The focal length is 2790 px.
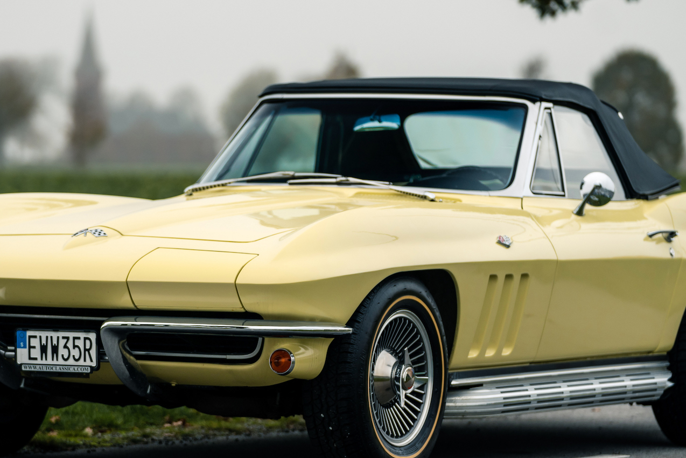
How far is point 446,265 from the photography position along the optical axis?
12.3 metres

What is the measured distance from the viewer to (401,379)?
1203 cm

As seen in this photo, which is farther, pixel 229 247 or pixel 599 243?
pixel 599 243

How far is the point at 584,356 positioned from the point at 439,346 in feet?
7.20

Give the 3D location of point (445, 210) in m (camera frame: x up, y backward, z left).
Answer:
(0.08, -12.81, -0.47)

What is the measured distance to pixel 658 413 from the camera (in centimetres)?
1595

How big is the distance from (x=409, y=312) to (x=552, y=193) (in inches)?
110

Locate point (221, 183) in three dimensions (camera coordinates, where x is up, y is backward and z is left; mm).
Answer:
(241, -14784, 644)

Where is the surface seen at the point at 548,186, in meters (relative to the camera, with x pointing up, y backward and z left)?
(0.22, -14.65, -1.08)

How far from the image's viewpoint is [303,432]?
16730mm

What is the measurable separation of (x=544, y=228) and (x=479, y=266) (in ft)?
3.73

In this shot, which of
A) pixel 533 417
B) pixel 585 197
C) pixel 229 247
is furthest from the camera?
pixel 533 417

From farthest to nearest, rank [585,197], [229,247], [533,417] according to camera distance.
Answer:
[533,417] > [585,197] > [229,247]

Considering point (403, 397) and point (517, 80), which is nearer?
point (403, 397)

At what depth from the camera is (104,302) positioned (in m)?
11.3

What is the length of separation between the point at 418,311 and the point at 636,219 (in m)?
3.49

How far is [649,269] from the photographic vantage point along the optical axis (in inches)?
590

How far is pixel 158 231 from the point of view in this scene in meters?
11.9

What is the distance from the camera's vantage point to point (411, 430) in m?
12.4

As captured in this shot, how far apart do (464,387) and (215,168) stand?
2577 mm

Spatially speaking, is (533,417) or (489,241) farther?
(533,417)

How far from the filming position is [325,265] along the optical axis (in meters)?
11.1

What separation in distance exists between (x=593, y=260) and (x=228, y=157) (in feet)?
7.40
